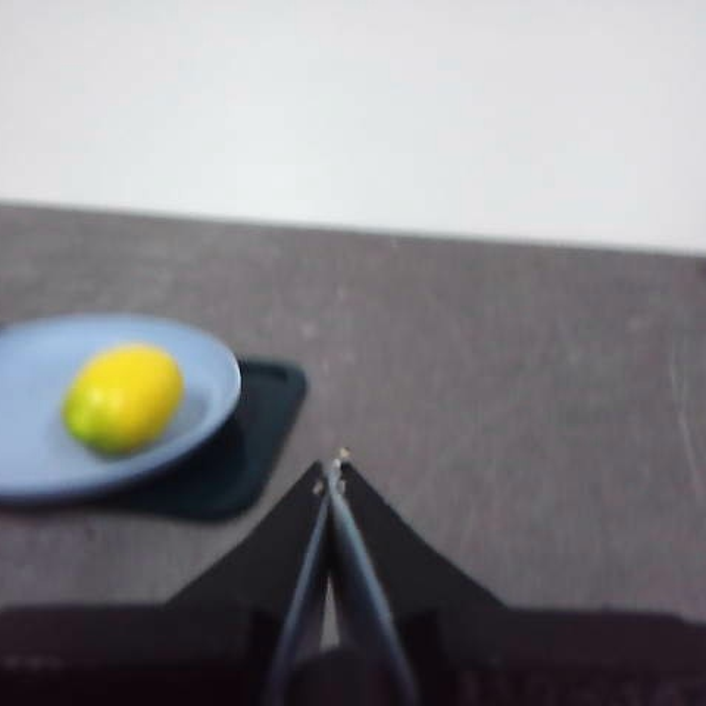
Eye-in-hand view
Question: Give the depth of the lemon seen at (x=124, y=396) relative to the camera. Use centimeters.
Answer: Approximately 35.6cm.

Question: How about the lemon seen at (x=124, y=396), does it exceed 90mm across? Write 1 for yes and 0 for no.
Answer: 0

